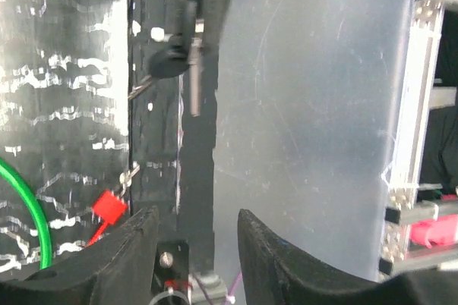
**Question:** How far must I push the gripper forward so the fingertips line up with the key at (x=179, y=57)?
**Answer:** about 4.9 cm

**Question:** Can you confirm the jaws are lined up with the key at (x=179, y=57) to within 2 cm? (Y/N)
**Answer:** N

